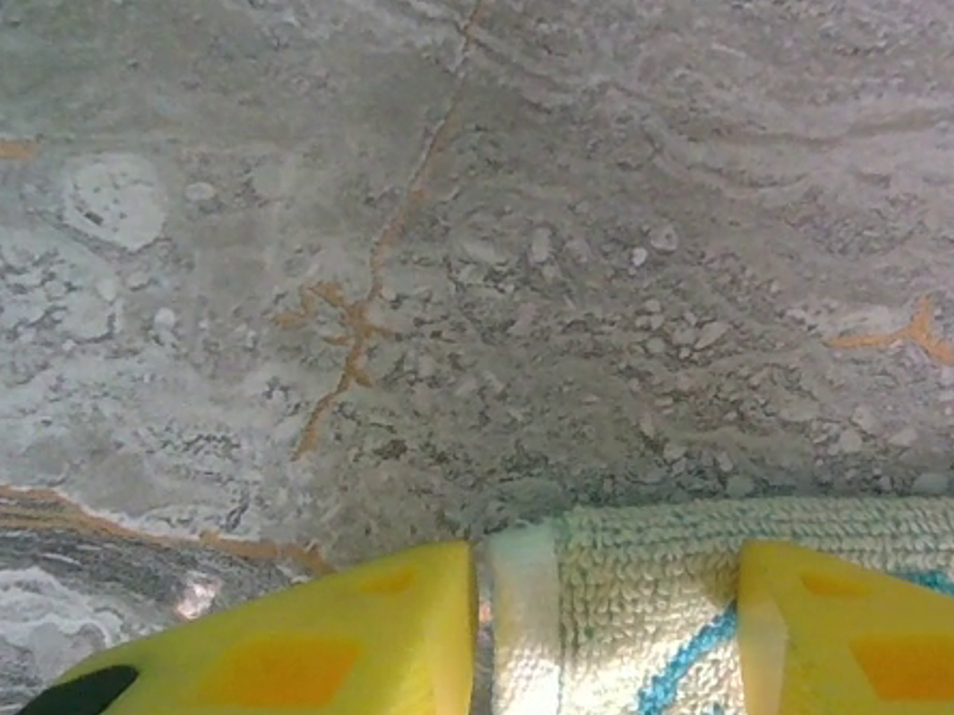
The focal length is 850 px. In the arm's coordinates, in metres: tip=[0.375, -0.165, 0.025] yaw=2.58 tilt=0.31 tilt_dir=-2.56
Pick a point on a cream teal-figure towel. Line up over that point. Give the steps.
Cream teal-figure towel: pixel (615, 655)
Where the gripper would land: (606, 587)
Offset right in the picture ≈ 0.001 m
Offset up in the picture ≈ -0.008 m
Picture right, in the arm's axes = (cos(yaw), sin(yaw)) = (cos(2.58), sin(2.58)) = (-0.846, 0.533)
Picture up, in the arm's axes = (-sin(yaw), cos(yaw)) = (-0.533, -0.846)
Move = offset right × picture right + offset up × picture up = 0.001 × (-0.846, 0.533) + (-0.008) × (-0.533, -0.846) = (0.003, 0.007) m
Goal = tip + move = (0.375, -0.165) + (0.003, 0.007) = (0.378, -0.158) m
Length of the move = √(0.003² + 0.007²) = 0.008 m
Lined up already (within 0.02 m)? 0.008 < 0.02, so yes
